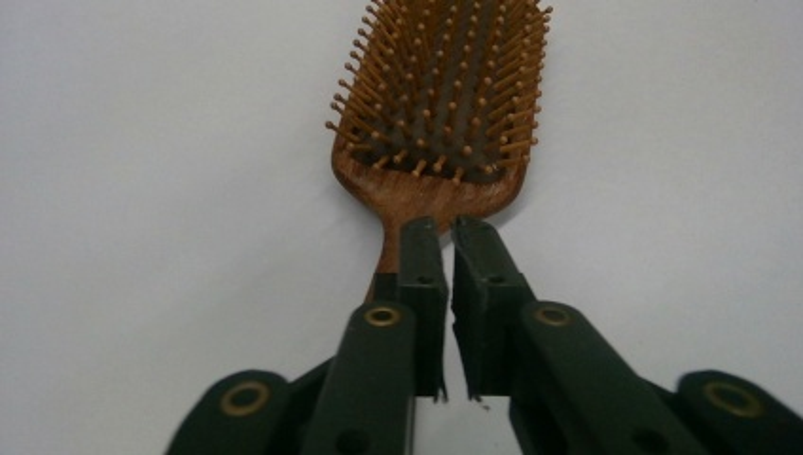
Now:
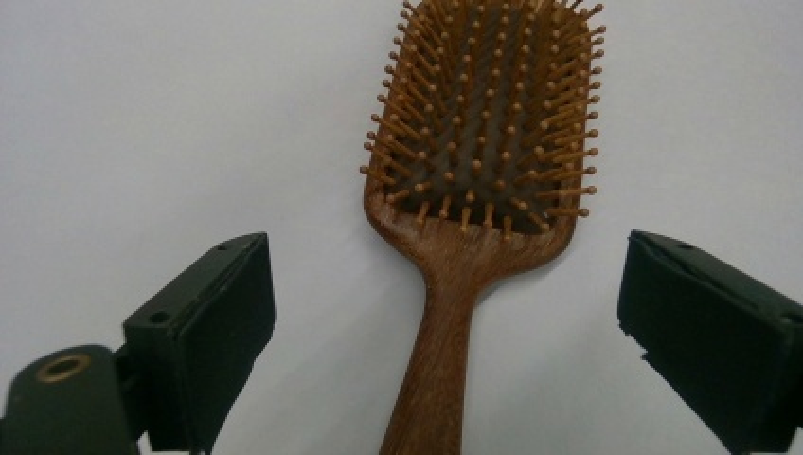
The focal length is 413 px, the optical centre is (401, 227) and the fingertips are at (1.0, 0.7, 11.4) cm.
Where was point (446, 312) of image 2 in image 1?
[401, 250]
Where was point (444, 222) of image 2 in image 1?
[402, 174]
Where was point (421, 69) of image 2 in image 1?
[381, 37]
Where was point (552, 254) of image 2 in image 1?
[501, 203]
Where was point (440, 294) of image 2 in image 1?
[396, 236]
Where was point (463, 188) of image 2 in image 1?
[418, 142]
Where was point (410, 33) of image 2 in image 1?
[376, 11]
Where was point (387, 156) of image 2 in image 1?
[354, 118]
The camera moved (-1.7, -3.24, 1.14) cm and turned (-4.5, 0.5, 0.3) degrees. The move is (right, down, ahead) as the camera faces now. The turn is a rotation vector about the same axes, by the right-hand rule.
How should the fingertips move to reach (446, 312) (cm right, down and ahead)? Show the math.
Match in image 1: (401, 250)
Lens distortion: small
Corrected for the turn = (401, 250) rotated by (4.5, -0.5, -0.3) degrees = (397, 218)
Parallax in y = 218 - 312 = -94 px
Pixels from centre = 218 - 227 = -9 px
Depth = (focal length × move down - pixels from centre × move ahead) / parallax = (413 × (-3.24) - (-9) × 1.14) / (-94) = (-1338.12 - (-10.26)) / (-94) = -1327.86 / (-94) = 14.1 cm
Right of the camera = (x - centre x) × depth / focal length = (446 - 401) × 14.1 / 413 = 1.5 cm
Down from the camera = (y - centre y) × depth / focal length = (312 - 227) × 14.1 / 413 = 2.9 cm
Offset = (right, down, depth) - fingertips = (1.5, 2.9, 14.1) - (1.0, 0.7, 11.4) = (0.5, 2.2, 2.7) cm
Between the fingers? no
